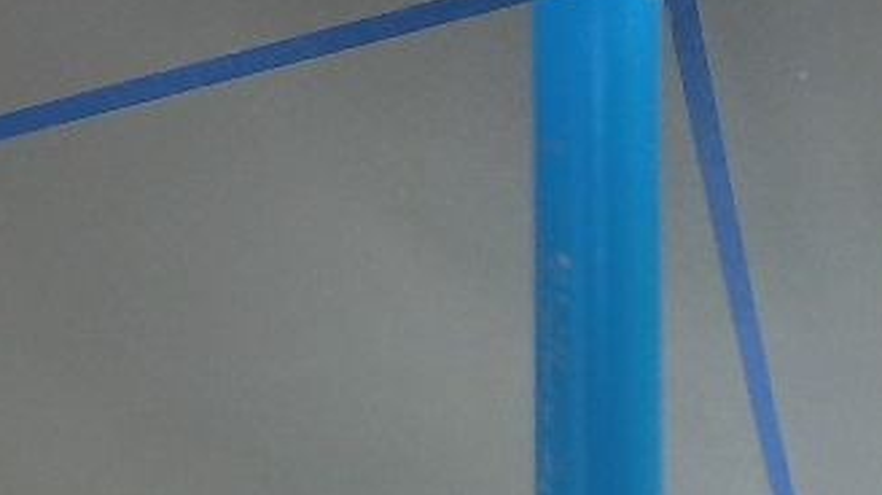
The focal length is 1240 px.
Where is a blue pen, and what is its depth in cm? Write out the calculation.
Pixel: (592, 9)
Edge pixels: (537, 343), (661, 342)
Apparent span = √((661 − 537)² + (343 − 342)²) = 124 px
Actual span ≈ 1.3 cm
Distance = focal length × actual span / apparent span = 1240 × 1.3 / 124 = 13.0 cm
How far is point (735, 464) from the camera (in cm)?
58.2
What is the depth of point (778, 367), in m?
0.538
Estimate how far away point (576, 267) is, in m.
0.128
